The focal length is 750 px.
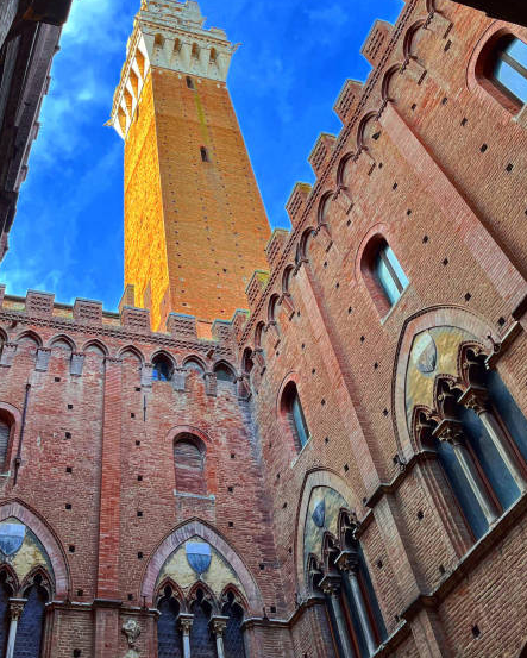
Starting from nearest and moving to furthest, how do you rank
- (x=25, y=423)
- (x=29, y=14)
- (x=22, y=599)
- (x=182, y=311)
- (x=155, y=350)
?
(x=29, y=14) → (x=22, y=599) → (x=25, y=423) → (x=155, y=350) → (x=182, y=311)

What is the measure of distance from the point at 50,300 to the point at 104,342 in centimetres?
158

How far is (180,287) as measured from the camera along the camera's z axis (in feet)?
73.1

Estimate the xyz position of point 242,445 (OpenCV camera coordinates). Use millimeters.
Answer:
(-446, 2427, 15570)

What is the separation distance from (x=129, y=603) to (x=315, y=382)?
4.91m

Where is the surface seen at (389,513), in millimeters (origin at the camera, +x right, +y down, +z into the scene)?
(1737, 2540, 10276)

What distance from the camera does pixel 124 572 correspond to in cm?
1232

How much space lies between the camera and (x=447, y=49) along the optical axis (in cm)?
1132

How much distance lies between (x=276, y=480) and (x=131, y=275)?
643 inches

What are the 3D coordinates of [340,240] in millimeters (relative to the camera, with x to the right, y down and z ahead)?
(1415, -1611, 13719)

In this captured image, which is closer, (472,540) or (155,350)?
(472,540)

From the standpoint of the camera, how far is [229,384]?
16728 millimetres

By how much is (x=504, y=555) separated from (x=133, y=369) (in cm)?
950

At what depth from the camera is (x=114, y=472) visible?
44.4 ft

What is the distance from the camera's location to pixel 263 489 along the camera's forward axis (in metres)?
14.9

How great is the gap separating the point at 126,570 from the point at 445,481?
5686 millimetres

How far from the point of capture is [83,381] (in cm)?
1511

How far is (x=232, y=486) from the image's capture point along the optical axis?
14642 mm

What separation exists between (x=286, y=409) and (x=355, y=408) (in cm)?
339

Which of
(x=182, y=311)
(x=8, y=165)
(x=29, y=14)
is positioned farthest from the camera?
(x=182, y=311)

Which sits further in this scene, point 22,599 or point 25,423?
point 25,423

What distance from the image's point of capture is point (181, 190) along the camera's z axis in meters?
26.6

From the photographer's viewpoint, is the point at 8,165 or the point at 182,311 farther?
the point at 182,311
